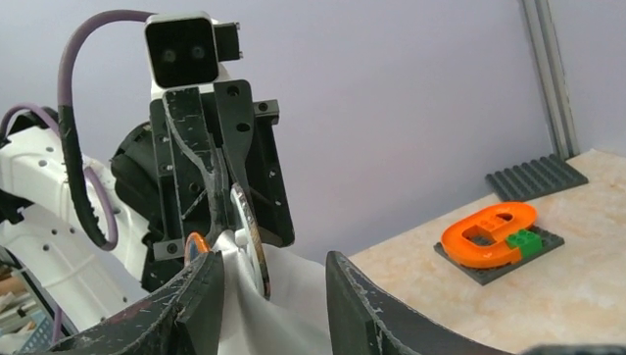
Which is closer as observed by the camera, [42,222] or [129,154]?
[129,154]

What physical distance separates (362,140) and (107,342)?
0.745 meters

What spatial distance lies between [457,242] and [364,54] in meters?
0.356

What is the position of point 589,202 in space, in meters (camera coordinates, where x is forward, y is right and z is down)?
(0.653, 0.410, 0.038)

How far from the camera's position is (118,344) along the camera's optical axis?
6.7 cm

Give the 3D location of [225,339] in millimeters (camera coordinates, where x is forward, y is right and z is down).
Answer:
(131, -28, 52)

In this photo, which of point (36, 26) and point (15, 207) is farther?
point (36, 26)

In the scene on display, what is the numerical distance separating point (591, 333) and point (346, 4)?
0.586 metres

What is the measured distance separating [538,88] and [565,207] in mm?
265

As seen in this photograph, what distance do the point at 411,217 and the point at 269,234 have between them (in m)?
0.666

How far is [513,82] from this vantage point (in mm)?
813

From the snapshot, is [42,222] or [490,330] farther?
[490,330]

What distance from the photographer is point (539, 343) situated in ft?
1.496

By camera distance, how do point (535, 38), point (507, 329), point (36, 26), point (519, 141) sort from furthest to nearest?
1. point (519, 141)
2. point (535, 38)
3. point (36, 26)
4. point (507, 329)

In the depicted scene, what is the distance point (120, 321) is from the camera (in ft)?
0.269

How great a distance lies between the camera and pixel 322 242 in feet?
2.735

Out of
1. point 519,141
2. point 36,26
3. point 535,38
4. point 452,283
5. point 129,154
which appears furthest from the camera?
point 519,141

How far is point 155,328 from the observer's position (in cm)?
7.8

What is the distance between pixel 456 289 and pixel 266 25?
512mm

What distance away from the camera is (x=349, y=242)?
841 millimetres

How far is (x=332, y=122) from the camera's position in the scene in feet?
2.559

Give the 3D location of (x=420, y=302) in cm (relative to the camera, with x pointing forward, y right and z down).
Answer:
(58.9, 14.8, 17.4)

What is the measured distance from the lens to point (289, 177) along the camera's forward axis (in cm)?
79.3
